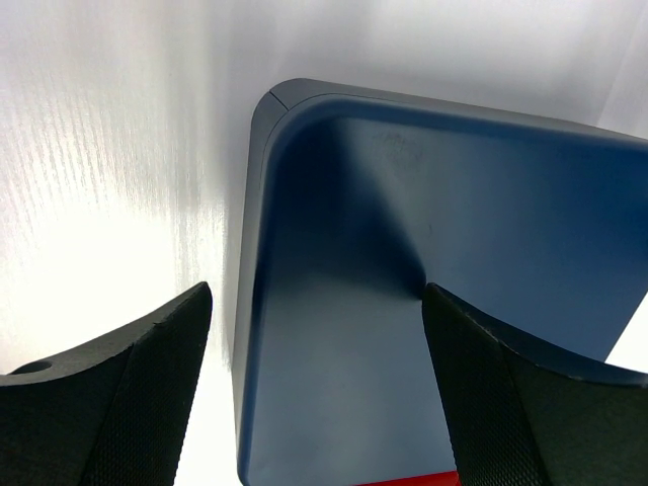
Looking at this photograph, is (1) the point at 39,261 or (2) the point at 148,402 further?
(1) the point at 39,261

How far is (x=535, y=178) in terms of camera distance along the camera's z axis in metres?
0.137

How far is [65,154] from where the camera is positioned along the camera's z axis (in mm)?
156

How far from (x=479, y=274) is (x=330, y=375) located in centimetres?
6.9

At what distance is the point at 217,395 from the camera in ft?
0.764

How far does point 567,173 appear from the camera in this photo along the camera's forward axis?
0.458 feet

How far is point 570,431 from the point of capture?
63 millimetres

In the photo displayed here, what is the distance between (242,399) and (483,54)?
18.1 cm

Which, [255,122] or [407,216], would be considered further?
[255,122]

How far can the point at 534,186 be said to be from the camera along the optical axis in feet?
0.453

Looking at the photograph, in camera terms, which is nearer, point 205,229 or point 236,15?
point 236,15

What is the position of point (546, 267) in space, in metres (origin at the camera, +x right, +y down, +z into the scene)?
(0.089, 0.009, 0.159)

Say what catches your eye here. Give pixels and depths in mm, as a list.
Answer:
- box (434, 263): 143 mm

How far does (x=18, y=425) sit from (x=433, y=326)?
11.4cm

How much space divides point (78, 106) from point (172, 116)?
3.4 centimetres

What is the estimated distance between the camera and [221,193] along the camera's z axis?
0.178 meters

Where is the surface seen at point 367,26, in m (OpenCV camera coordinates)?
(0.017, -0.089, 0.160)

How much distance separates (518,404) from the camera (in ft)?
0.259
